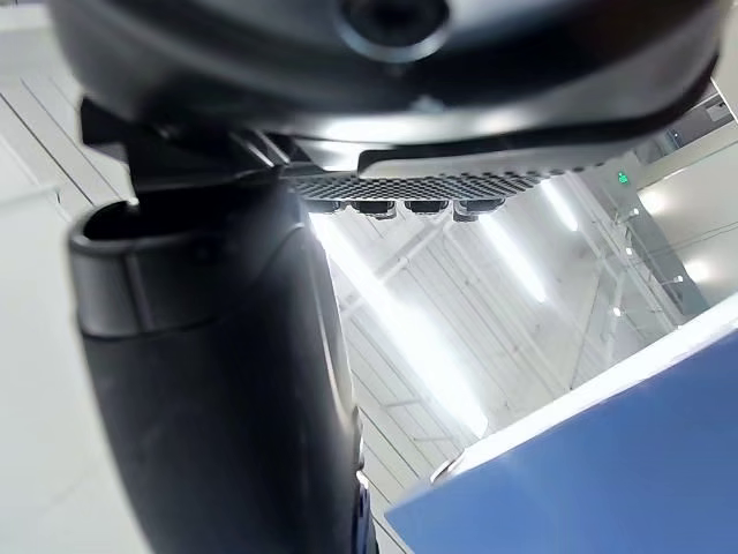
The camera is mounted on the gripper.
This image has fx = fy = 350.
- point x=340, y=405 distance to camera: 7.9 cm
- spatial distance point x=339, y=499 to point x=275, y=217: 6.0 cm
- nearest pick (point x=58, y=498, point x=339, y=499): Point x=339, y=499
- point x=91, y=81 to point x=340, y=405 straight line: 7.1 cm
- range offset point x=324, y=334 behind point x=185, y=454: 2.0 cm
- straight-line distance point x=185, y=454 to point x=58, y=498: 187.7 cm
